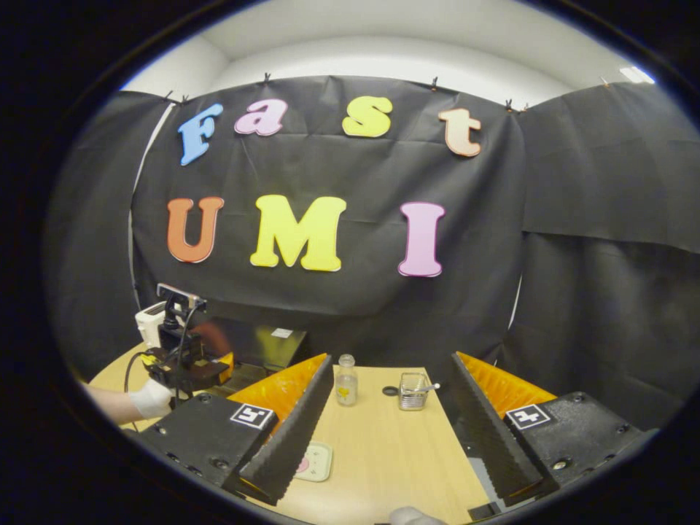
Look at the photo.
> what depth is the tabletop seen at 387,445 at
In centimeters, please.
about 38.4 centimeters
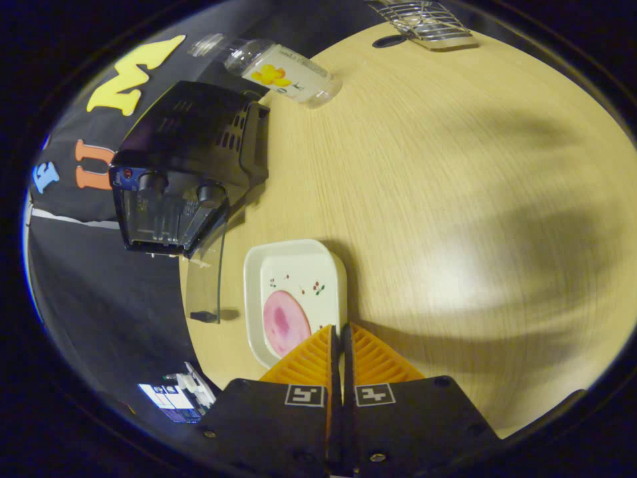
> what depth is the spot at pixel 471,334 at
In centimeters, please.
about 8.9 centimeters
